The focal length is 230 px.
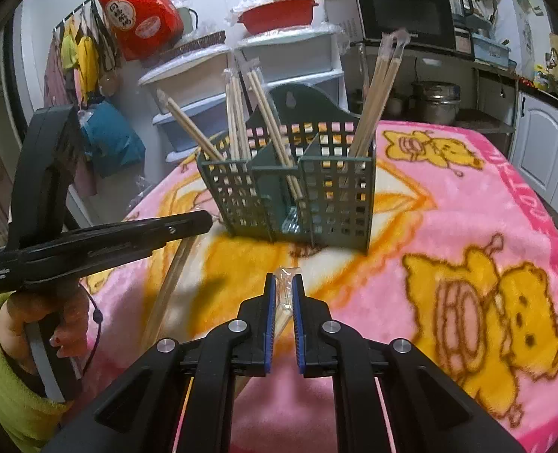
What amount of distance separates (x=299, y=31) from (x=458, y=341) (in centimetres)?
80.0

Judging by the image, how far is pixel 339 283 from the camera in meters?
0.207

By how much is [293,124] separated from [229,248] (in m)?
0.164

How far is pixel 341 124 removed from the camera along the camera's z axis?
0.214 m

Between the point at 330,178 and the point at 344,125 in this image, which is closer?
the point at 330,178

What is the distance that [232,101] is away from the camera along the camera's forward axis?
9.76 inches

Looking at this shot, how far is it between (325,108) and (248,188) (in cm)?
11.5

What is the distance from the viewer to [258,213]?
25.1 cm

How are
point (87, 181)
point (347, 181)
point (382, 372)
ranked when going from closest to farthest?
point (382, 372), point (347, 181), point (87, 181)

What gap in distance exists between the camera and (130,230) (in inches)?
3.75

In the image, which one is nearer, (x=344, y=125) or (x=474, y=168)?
(x=344, y=125)

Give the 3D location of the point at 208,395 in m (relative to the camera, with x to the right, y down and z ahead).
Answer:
(-0.019, 0.045, 0.048)

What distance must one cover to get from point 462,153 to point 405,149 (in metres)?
0.129

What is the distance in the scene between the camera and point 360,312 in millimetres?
179

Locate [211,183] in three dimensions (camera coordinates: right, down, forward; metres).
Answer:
(-0.074, -0.046, 0.241)

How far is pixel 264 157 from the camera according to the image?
225mm

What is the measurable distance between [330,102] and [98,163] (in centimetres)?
110.7

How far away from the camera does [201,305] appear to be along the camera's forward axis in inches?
8.65

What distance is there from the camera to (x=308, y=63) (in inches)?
24.12

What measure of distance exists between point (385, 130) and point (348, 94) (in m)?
0.655

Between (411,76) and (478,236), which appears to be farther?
(411,76)

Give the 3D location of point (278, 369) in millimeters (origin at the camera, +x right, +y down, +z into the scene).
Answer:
(-1, 113, 157)

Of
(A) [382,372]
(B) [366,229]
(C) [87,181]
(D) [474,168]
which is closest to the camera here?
(A) [382,372]
